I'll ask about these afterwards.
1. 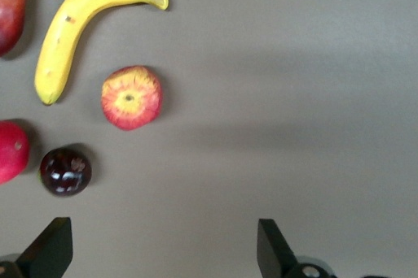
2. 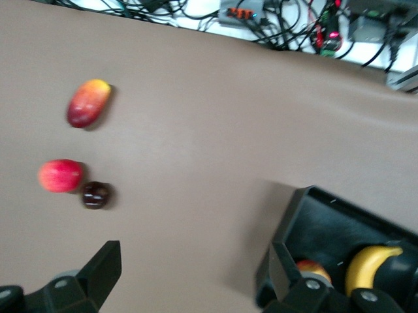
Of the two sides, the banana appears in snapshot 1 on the left.
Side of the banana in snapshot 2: right.
